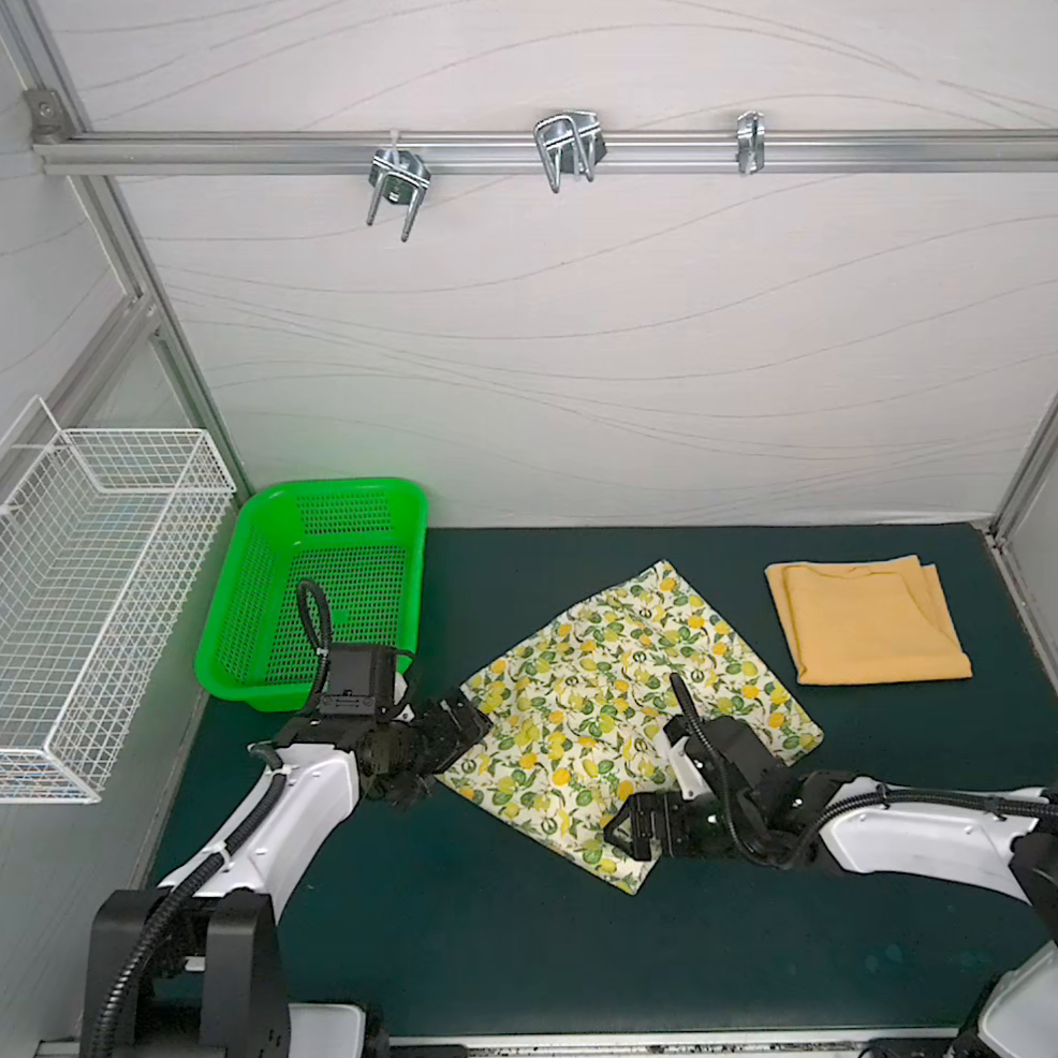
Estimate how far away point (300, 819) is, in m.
0.536
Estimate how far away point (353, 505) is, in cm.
118.3
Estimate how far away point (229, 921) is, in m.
0.429
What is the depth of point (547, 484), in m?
1.208
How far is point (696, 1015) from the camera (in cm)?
80.2
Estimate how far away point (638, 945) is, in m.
0.868
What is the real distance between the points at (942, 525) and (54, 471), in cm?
118.5
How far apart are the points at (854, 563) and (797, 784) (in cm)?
54.3
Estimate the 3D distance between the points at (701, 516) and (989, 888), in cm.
79.9
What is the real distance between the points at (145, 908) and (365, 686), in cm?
28.8
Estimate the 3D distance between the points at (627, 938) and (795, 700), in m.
0.365
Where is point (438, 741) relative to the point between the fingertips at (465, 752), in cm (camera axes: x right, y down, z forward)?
-1.0, -3.0, -10.0
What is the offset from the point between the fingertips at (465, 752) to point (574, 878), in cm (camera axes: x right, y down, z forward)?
12.5, 14.1, -0.7
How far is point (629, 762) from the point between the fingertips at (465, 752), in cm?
20.1
